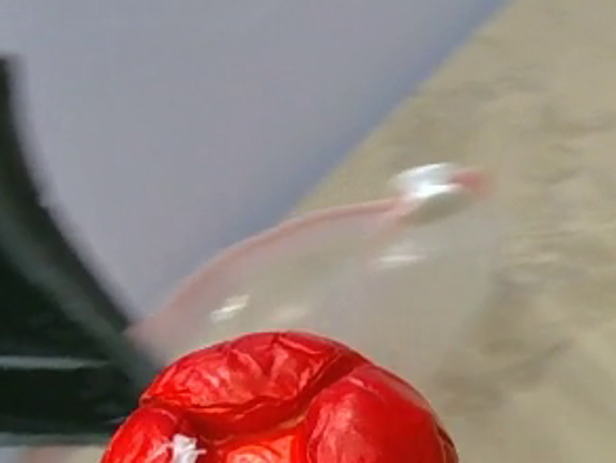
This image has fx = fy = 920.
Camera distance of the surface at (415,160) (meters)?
0.643 meters
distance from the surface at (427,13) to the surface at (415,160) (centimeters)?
14.1 centimeters
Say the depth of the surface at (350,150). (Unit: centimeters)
73.4 centimeters
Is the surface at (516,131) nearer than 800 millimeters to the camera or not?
yep
